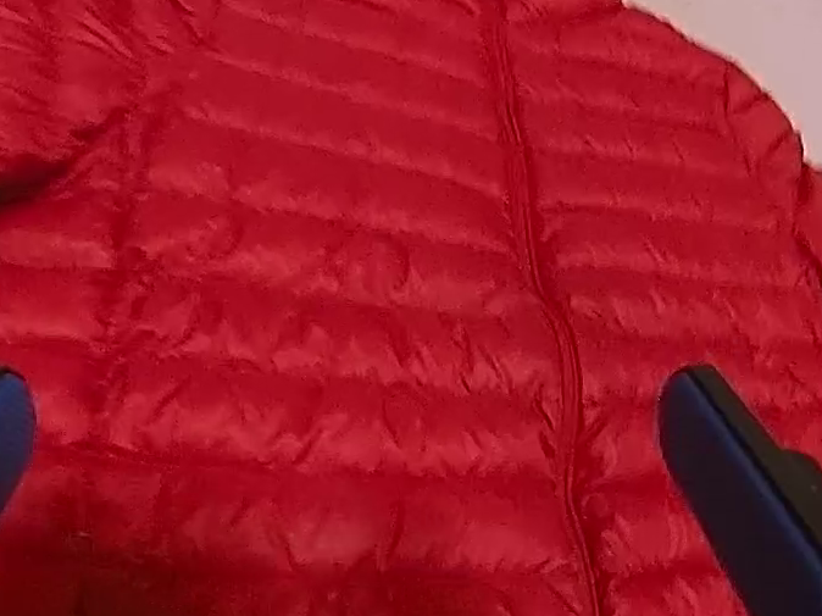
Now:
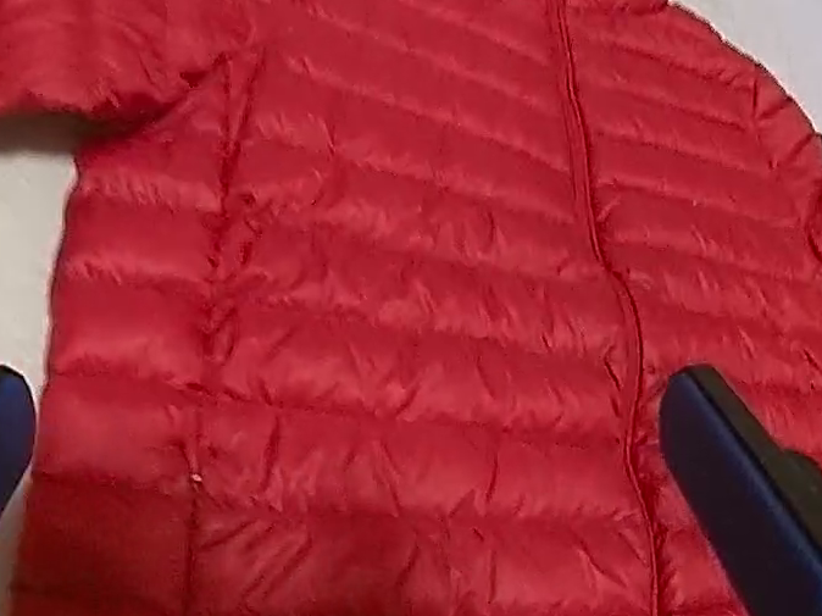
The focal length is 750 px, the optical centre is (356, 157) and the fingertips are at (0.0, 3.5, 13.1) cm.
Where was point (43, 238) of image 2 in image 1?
out of view
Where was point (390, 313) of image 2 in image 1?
[286, 362]
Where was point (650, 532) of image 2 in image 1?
[591, 580]
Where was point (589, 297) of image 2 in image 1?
[517, 330]
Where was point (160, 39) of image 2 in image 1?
[50, 100]
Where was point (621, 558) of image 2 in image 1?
[551, 612]
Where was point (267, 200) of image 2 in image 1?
[158, 254]
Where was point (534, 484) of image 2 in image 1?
[447, 536]
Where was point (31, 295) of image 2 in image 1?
out of view
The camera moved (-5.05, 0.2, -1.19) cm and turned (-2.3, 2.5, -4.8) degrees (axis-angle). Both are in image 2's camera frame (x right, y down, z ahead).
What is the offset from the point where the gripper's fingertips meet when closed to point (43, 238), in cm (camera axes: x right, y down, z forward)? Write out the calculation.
In image 1: out of view, so can't triangulate
Estimated depth ≈ 24.5 cm
Right of the camera ≈ -11.0 cm
Down from the camera ≈ 2.8 cm
From the fingertips = (right, down, depth) − fingertips = (-11.0, 2.8, 24.5) − (0.0, 3.5, 13.1) = (-11.0, -0.7, 11.4) cm
Is that point where the fingertips would close? no
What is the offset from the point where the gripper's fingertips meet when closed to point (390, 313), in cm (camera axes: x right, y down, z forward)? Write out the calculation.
In image 1: (286, 362)
Lens distortion: small
Without the rotation = (286, 362) rotated by (2.3, -2.5, 4.8) degrees = (238, 323)
Parallax in x = 238 − 390 = -152 px
Pixels from centre = 238 − 356 = -118 px
Depth = (focal length × move right − pixels from centre × move ahead) ÷ parallax = (750 × (-5.05) − (-118) × (-1.19)) ÷ (-152) = (-3787.5 − 140.42) ÷ (-152) = -3927.92 ÷ (-152) = 25.8 cm
Right of the camera = (x − centre x) × depth ÷ focal length = (390 − 356) × 25.8 ÷ 750 = 1.2 cm
Down from the camera = (y − centre y) × depth ÷ focal length = (313 − 157) × 25.8 ÷ 750 = 5.4 cm
From the fingertips = (right, down, depth) − fingertips = (1.2, 5.4, 25.8) − (0.0, 3.5, 13.1) = (1.2, 1.9, 12.7) cm
Is that point where the fingertips would close? no
